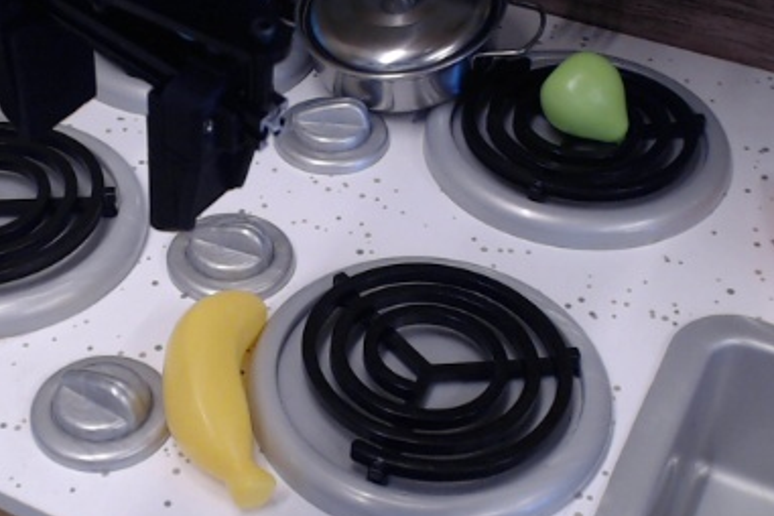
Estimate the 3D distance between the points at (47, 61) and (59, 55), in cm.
0.4
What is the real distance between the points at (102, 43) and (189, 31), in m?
0.038
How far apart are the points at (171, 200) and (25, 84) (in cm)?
5.8
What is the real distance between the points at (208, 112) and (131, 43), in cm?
2.8
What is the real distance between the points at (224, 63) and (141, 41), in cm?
2.6
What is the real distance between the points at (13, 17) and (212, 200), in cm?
6.6
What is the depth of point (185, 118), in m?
0.271
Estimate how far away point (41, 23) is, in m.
0.319
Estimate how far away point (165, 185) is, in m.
0.294
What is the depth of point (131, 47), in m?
0.285
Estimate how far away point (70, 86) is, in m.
0.338
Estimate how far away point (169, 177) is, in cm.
29.0
